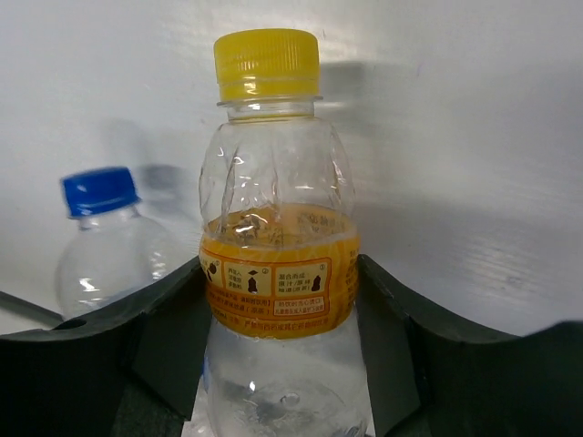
Q1. Point (x=481, y=170) vs point (x=27, y=199): is the first one farther from the camera?
A1. No

Q2. whats closer to the camera point (x=55, y=84) or point (x=372, y=39)
A2. point (x=372, y=39)

Q3. Would point (x=154, y=373) be farther from the viewpoint than point (x=222, y=131)?
A3. No

Q4. Give me the range from the camera to point (x=496, y=152). Use centimeters.
A4. 13.8

